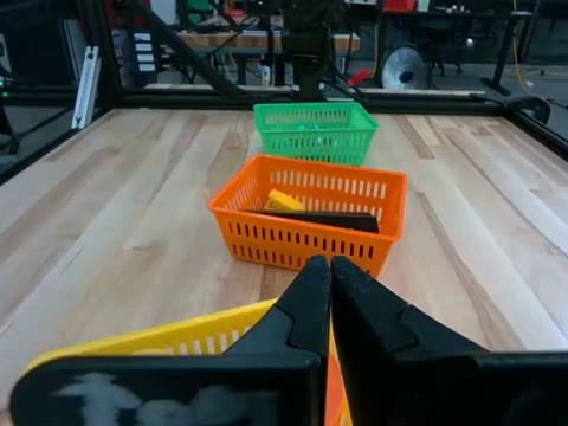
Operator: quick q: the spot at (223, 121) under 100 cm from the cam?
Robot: yes
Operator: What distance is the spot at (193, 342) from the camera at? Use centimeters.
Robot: 21.5
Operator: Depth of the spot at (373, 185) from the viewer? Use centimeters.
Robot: 36.4
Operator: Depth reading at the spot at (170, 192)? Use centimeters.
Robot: 44.1
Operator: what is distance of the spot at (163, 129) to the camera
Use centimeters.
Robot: 62.0
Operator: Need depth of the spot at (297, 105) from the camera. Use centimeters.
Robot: 55.2
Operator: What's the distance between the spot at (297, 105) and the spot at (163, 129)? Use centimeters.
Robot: 22.1
